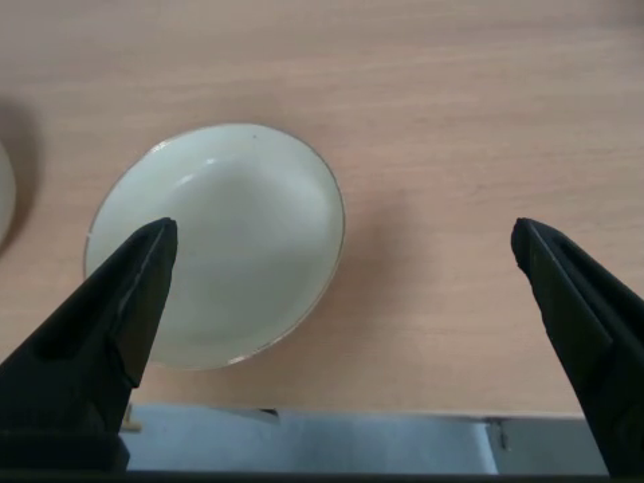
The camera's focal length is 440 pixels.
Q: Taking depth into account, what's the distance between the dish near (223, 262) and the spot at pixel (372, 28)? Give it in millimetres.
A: 263 millimeters.
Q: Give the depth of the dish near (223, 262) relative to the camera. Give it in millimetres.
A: 307 millimeters.
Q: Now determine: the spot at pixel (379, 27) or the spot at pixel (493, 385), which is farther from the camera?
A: The spot at pixel (379, 27).
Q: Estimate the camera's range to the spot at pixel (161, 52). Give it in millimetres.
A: 440 millimeters.
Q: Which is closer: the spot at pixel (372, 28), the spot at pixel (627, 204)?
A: The spot at pixel (627, 204).
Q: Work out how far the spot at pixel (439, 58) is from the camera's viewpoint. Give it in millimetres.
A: 373 millimeters.
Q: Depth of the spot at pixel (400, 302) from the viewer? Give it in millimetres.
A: 274 millimeters.
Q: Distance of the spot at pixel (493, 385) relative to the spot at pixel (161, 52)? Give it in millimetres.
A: 423 millimeters.
